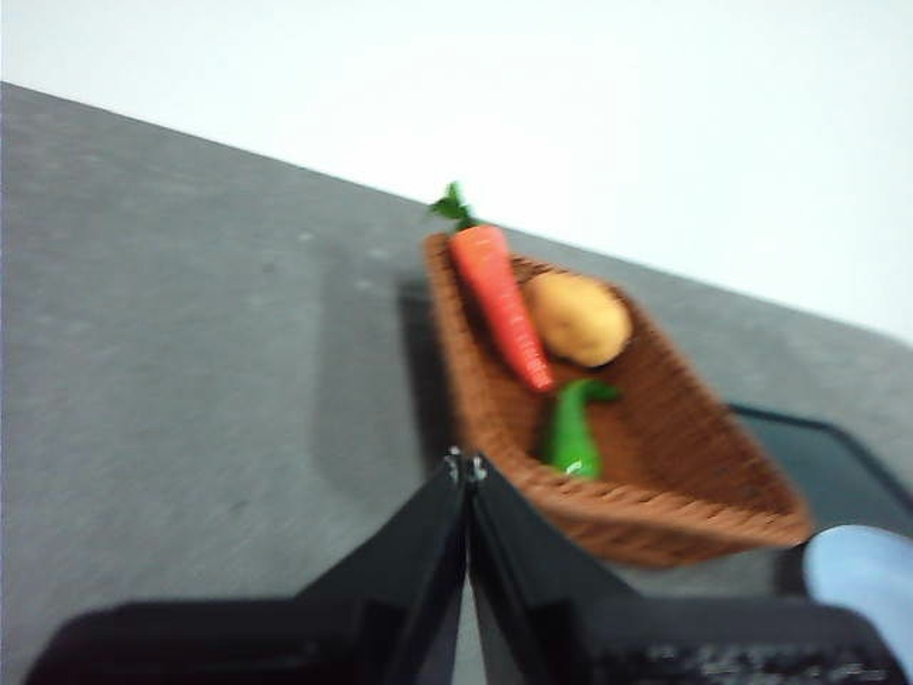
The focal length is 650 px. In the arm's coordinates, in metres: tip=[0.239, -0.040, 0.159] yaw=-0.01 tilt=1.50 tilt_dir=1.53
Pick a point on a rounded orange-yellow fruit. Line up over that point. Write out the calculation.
Rounded orange-yellow fruit: pixel (577, 317)
Going straight down, the gripper lands: below the image
Error right in the image ≈ 0.114 m
Error up in the image ≈ 0.349 m
Image right, in the arm's axes = (cos(yaw), sin(yaw)) = (cos(-0.01), sin(-0.01)) = (1.000, -0.010)
Image up, in the arm's axes = (-sin(yaw), cos(yaw)) = (0.010, 1.000)
Move = error right × image right + error up × image up = 0.114 × (1.000, -0.010) + 0.349 × (0.010, 1.000) = (0.117, 0.348) m
Goal = tip + move = (0.239, -0.040) + (0.117, 0.348) = (0.356, 0.308) m
Length of the move = √(0.117² + 0.348²) = 0.367 m
Lined up before the move (within 0.02 m)? 0.367 ≥ 0.02, so no
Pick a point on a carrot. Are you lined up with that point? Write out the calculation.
Carrot: pixel (500, 300)
Going straight down, the gripper lands: below the image
Error right in the image ≈ 0.052 m
Error up in the image ≈ 0.336 m
Image right, in the arm's axes = (cos(yaw), sin(yaw)) = (cos(-0.01), sin(-0.01)) = (1.000, -0.010)
Image up, in the arm's axes = (-sin(yaw), cos(yaw)) = (0.010, 1.000)
Move = error right × image right + error up × image up = 0.052 × (1.000, -0.010) + 0.336 × (0.010, 1.000) = (0.055, 0.335) m
Goal = tip + move = (0.239, -0.040) + (0.055, 0.335) = (0.294, 0.295) m
Length of the move = √(0.055² + 0.335²) = 0.339 m
Lined up (within 0.02 m)? 0.339 ≥ 0.02, so no
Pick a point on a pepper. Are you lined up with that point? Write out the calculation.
Pepper: pixel (571, 427)
Going straight down, the gripper lands: below the image
Error right in the image ≈ 0.099 m
Error up in the image ≈ 0.221 m
Image right, in the arm's axes = (cos(yaw), sin(yaw)) = (cos(-0.01), sin(-0.01)) = (1.000, -0.010)
Image up, in the arm's axes = (-sin(yaw), cos(yaw)) = (0.010, 1.000)
Move = error right × image right + error up × image up = 0.099 × (1.000, -0.010) + 0.221 × (0.010, 1.000) = (0.101, 0.220) m
Goal = tip + move = (0.239, -0.040) + (0.101, 0.220) = (0.340, 0.180) m
Length of the move = √(0.101² + 0.220²) = 0.242 m
Lined up (within 0.02 m)? 0.242 ≥ 0.02, so no
